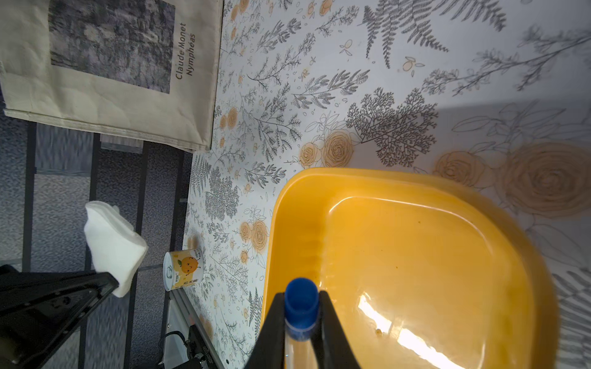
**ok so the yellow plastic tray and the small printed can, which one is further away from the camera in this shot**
small printed can

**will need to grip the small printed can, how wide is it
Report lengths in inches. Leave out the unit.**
3.3

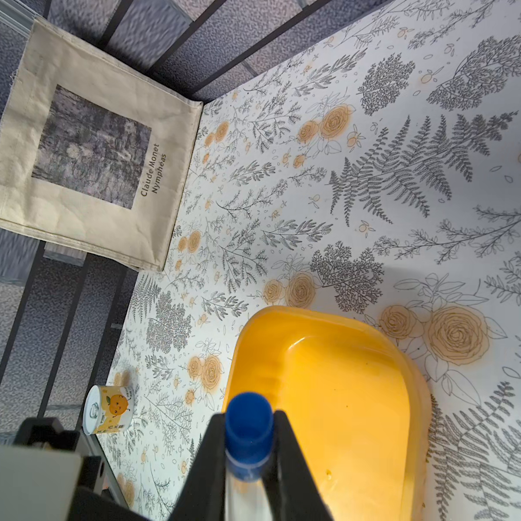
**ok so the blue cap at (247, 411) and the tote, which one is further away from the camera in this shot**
tote

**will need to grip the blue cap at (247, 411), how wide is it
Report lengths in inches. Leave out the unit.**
0.5

